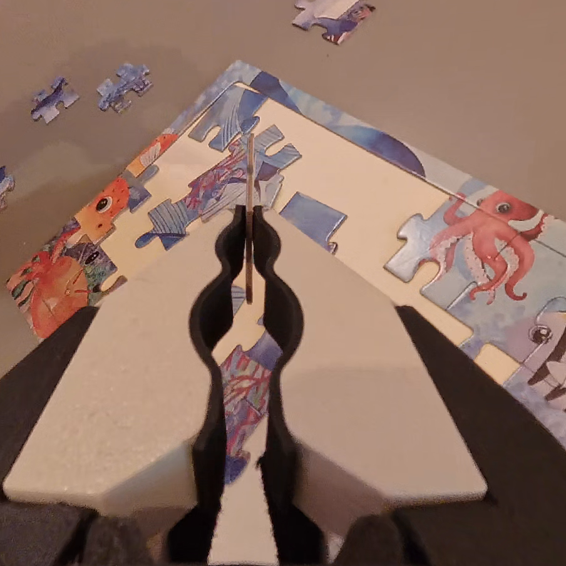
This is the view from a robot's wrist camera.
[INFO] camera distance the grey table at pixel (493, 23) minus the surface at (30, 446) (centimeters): 20.9
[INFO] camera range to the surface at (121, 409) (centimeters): 7.4
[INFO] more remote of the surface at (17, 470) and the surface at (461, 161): surface at (461, 161)
